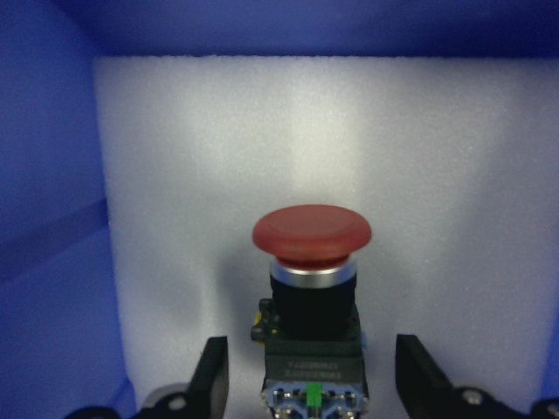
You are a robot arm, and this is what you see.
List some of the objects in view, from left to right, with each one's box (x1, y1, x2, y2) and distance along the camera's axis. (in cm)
blue plastic bin: [0, 0, 559, 419]; 13.6 cm
red push button switch: [252, 204, 372, 271]; 13.0 cm

